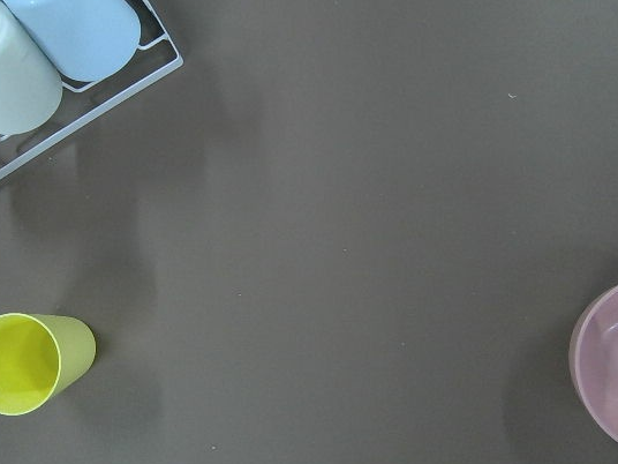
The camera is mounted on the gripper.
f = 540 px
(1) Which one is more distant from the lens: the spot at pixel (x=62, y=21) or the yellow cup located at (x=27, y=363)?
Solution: yellow cup located at (x=27, y=363)
